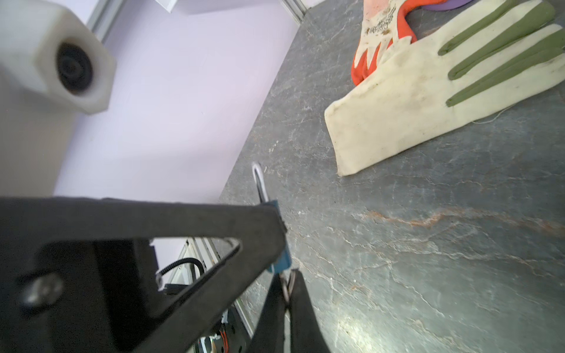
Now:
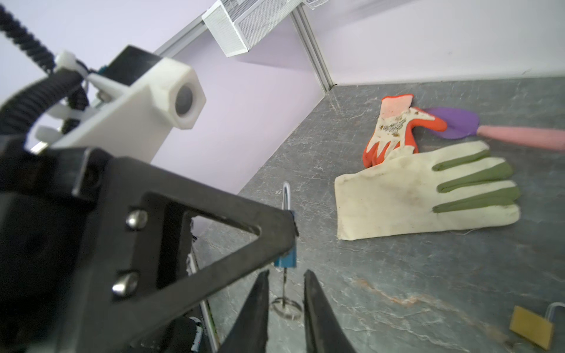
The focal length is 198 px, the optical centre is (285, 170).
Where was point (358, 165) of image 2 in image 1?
[348, 88]
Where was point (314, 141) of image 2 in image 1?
[297, 81]
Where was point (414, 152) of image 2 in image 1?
[412, 42]
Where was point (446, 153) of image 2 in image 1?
[454, 25]
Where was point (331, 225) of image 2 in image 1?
[330, 165]
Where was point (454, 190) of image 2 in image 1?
[472, 69]
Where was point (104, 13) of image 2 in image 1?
out of view
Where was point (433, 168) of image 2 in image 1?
[440, 52]
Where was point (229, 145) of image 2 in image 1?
[210, 117]
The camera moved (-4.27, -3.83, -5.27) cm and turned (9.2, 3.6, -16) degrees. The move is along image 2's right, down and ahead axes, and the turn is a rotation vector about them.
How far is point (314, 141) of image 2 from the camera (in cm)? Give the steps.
In image 1: (297, 81)
Lens distortion: small, but non-square pixels can throw off triangulation
Estimated depth ≈ 59.3 cm
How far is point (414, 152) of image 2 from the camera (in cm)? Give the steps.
In image 1: (412, 42)
Lens distortion: small, but non-square pixels can throw off triangulation
Estimated depth ≈ 36.9 cm
